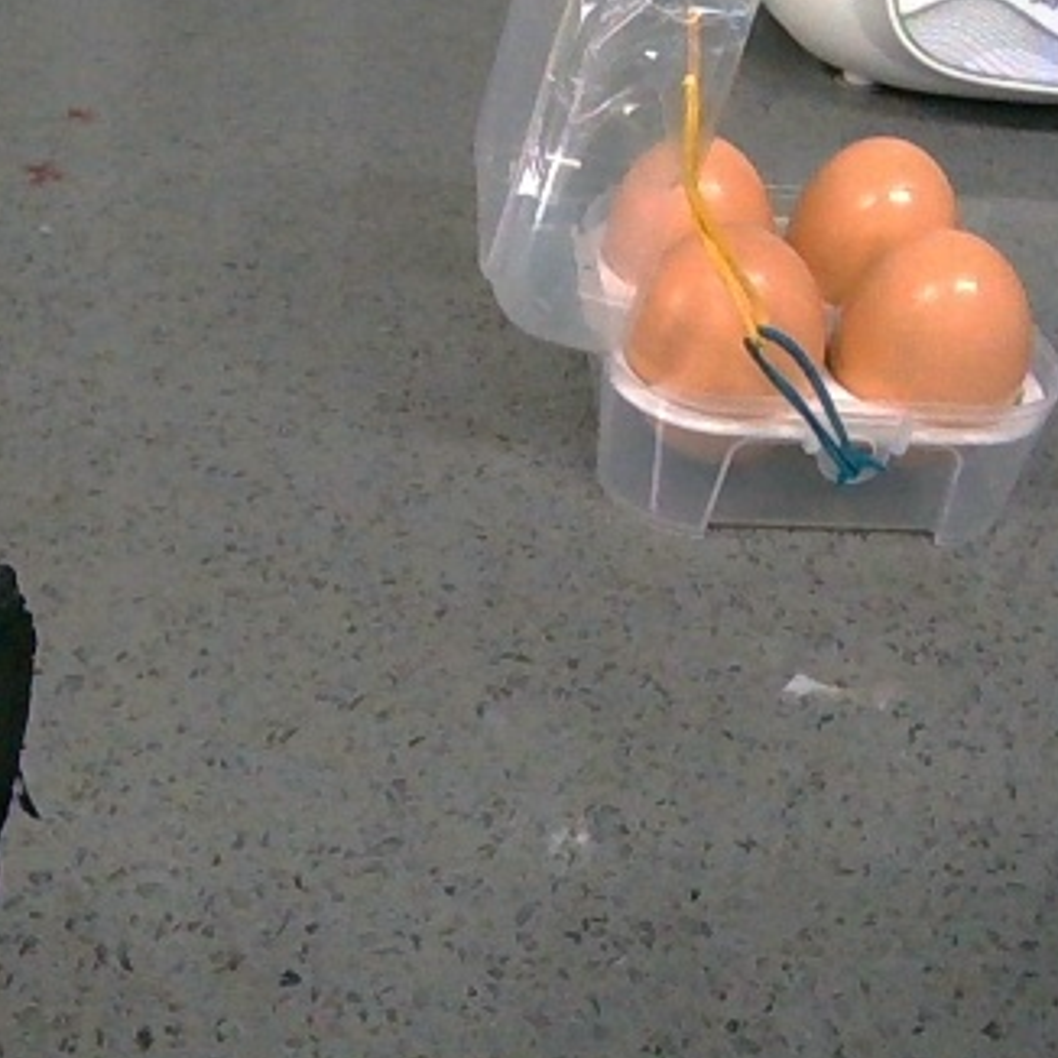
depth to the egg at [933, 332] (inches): 10
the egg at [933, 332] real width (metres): 0.04
